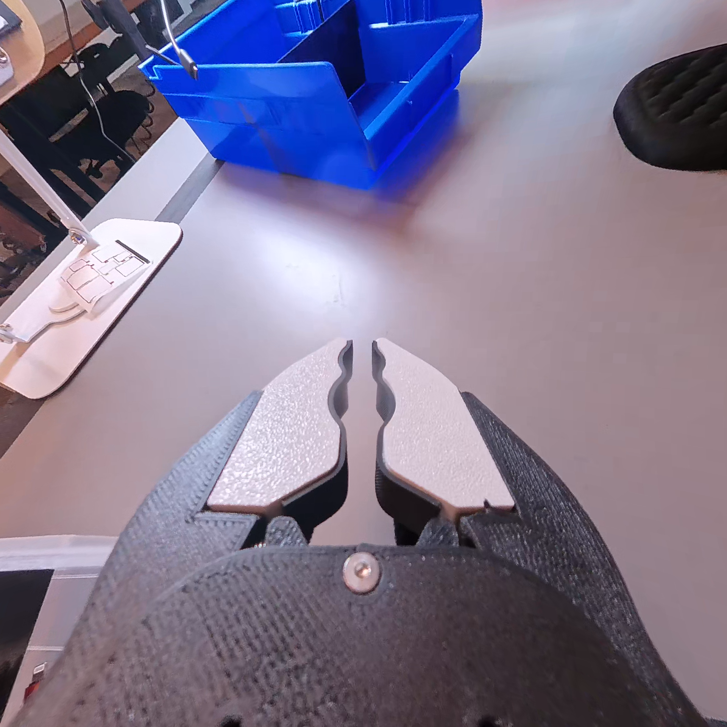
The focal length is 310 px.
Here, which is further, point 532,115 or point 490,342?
point 532,115

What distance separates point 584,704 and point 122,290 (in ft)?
1.357

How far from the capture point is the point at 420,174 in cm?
29.4

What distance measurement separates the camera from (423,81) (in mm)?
271

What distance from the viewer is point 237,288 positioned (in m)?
0.284

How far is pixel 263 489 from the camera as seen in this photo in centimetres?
6.7

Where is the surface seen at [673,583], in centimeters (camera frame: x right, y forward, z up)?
(13.1, 12.9, -9.3)

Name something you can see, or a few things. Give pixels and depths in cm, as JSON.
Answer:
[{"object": "black textured mat", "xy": [676, 110], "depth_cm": 22.2}, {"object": "blue bin", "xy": [314, 98], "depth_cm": 23.6}, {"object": "grey table", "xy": [511, 275], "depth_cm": 21.8}, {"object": "plug", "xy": [189, 69], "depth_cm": 27.8}]

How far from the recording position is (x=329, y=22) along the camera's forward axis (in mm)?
335

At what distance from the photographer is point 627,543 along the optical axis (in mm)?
139

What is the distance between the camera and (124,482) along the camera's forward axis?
21.8 centimetres

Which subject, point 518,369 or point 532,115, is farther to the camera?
point 532,115

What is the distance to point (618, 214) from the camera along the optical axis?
21.9 centimetres

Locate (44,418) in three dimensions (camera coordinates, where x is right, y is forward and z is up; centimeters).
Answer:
(-27.9, 26.7, -4.8)

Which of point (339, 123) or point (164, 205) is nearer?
point (339, 123)

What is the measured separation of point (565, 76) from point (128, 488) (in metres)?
0.534

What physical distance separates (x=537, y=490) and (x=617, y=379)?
5.81 inches

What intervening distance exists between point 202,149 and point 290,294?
0.348 metres
